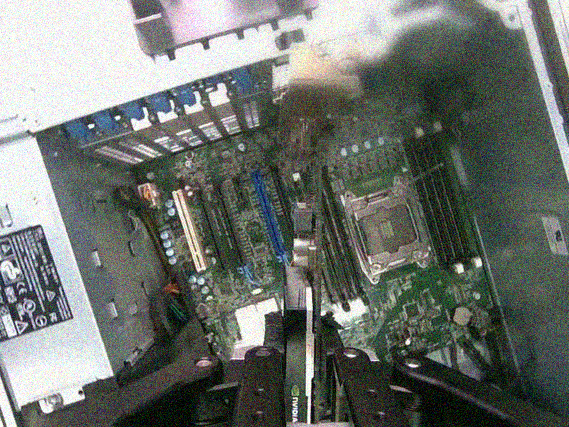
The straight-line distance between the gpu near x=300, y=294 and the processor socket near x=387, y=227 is 25.6 centimeters.
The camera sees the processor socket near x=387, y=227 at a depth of 37.2 centimeters.
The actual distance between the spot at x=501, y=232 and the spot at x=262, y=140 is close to 25.3 centimeters.
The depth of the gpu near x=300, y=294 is 13.8 centimeters.
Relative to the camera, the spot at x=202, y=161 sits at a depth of 36.9 centimeters.
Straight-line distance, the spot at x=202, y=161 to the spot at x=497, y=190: 28.9 centimeters.
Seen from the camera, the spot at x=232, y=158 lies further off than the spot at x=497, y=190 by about 5.0 centimeters.
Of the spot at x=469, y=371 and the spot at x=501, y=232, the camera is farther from the spot at x=469, y=371.
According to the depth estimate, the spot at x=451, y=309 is 37.8 centimeters from the camera.
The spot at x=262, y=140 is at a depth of 37.0 centimeters.
